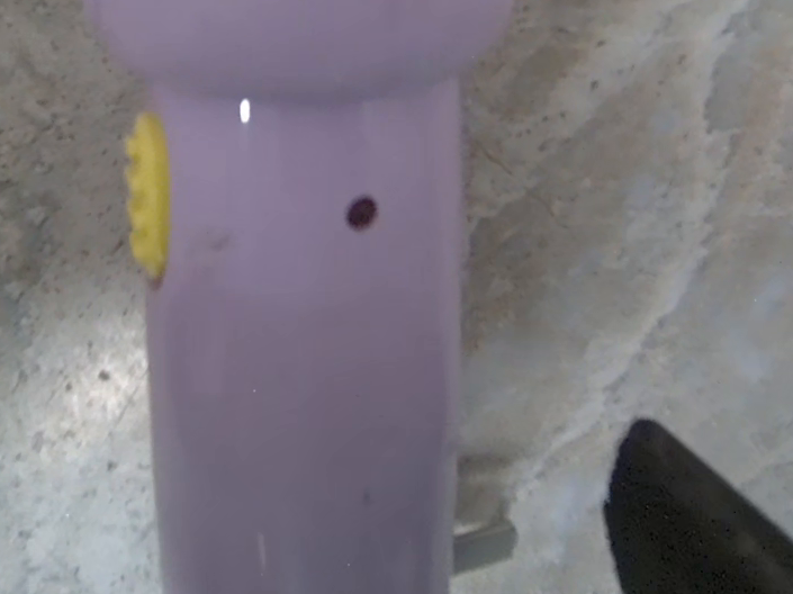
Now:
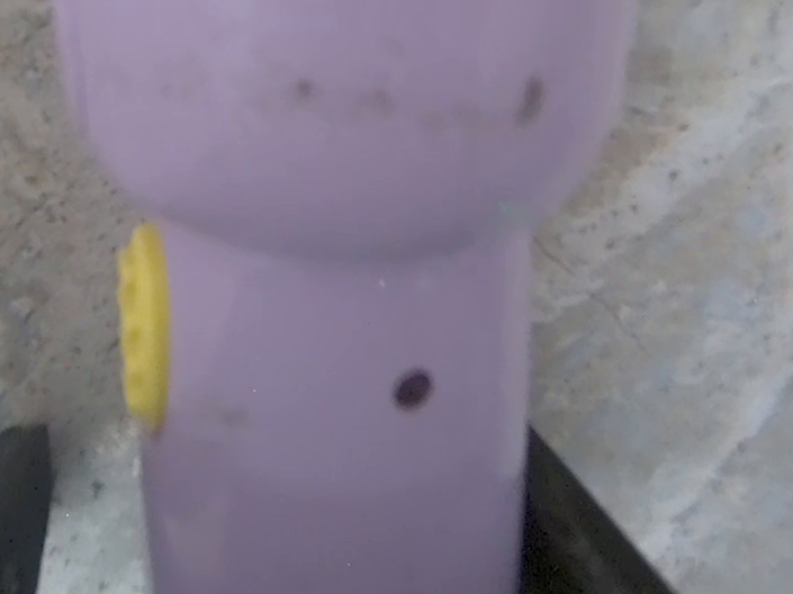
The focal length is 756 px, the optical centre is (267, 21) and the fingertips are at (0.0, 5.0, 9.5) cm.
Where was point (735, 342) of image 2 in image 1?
[652, 230]
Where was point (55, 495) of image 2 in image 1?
[68, 383]
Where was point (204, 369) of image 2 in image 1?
[197, 209]
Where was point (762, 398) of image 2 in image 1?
[677, 279]
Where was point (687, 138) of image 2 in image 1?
[605, 52]
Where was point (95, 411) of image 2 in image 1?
[101, 307]
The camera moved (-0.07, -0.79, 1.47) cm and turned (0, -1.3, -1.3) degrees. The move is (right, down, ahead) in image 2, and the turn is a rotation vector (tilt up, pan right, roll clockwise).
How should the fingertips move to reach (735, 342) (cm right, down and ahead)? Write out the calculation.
In image 1: (652, 230)
Lens distortion: small
Corrected for the turn = (652, 230) rotated by (0, 1.3, 1.3) degrees = (669, 241)
Shift in y = 241 - 342 = -101 px
Pixels from centre = 241 - 21 = 220 px
Depth = (focal length * move down - pixels from centre * move ahead) / shift = (756 * (-0.79) - 220 * 1.47) / (-101) = (-597.24 - 323.4) / (-101) = -920.64 / (-101) = 9.1 cm
Right of the camera ≈ 5.7 cm
Down from the camera ≈ 3.6 cm
Offset = (right, down, depth) - fingertips = (5.7, 3.6, 9.1) - (0.0, 5.0, 9.5) = (5.7, -1.4, -0.4) cm
Is that point where the fingertips would close? no
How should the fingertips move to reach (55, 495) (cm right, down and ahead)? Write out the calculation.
In image 1: (68, 383)
Lens distortion: small
Corrected for the turn = (68, 383) rotated by (0, 1.3, 1.3) degrees = (78, 377)
Shift in y = 377 - 495 = -118 px
Pixels from centre = 377 - 21 = 356 px
Depth = (focal length * move down - pixels from centre * move ahead) / shift = (756 * (-0.79) - 356 * 1.47) / (-118) = (-597.24 - 523.32) / (-118) = -1120.56 / (-118) = 9.5 cm
Right of the camera ≈ -2.6 cm
Down from the camera ≈ 5.6 cm
Offset = (right, down, depth) - fingertips = (-2.6, 5.6, 9.5) - (0.0, 5.0, 9.5) = (-2.6, 0.6, 0.0) cm
Is that point where the fingertips would close? maybe
